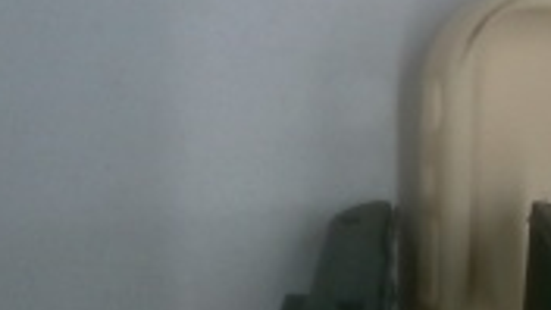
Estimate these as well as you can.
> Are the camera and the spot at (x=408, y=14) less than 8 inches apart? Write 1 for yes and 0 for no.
1
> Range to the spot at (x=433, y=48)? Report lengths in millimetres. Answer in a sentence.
The range from the camera to the spot at (x=433, y=48) is 100 millimetres.
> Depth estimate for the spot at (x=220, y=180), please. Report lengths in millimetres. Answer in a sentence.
The z-distance from the camera to the spot at (x=220, y=180) is 102 millimetres.
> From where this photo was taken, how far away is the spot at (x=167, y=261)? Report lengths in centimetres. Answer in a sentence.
The estimated depth of the spot at (x=167, y=261) from the camera is 10.3 centimetres.
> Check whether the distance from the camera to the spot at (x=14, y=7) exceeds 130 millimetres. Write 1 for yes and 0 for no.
0
